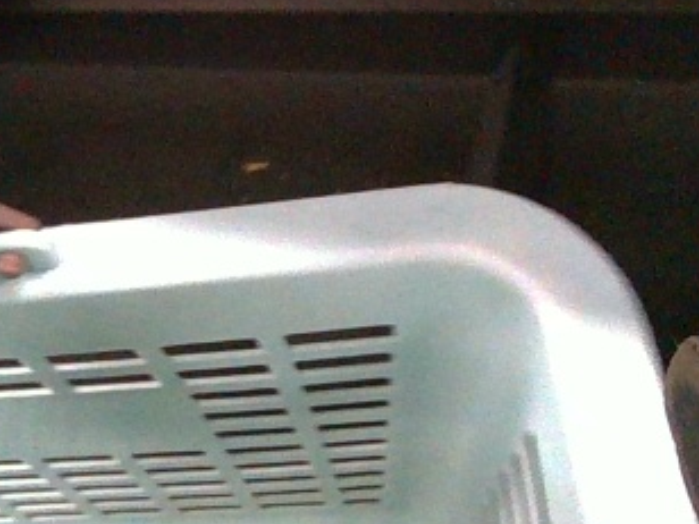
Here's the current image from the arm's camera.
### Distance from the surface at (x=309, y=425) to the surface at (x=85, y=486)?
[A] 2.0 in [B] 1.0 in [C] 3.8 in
[C] 3.8 in

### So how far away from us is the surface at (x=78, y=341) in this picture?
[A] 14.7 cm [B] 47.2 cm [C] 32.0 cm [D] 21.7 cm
[D] 21.7 cm

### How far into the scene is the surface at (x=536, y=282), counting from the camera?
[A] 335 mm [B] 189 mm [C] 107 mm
[B] 189 mm

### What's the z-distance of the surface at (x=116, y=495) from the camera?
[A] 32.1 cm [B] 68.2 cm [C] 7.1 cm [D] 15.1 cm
[A] 32.1 cm

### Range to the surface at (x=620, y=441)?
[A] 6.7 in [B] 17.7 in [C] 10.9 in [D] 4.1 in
[A] 6.7 in

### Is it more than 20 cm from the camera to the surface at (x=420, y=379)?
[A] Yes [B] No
[A] Yes

